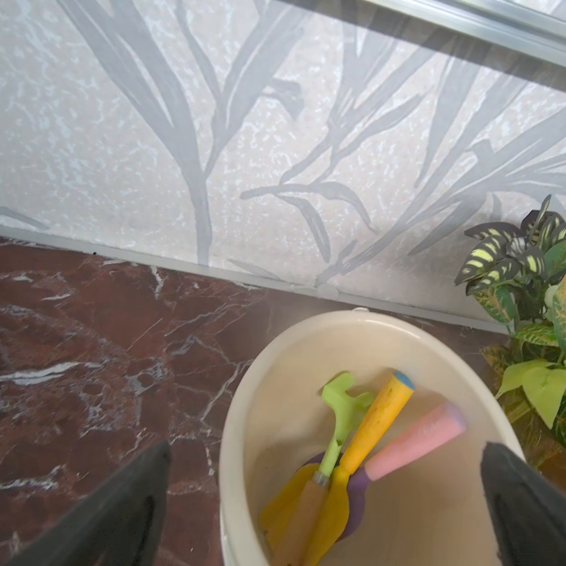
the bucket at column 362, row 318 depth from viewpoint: 0.292 m
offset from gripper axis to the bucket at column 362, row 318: 0.036 m to the right, 0.072 m down
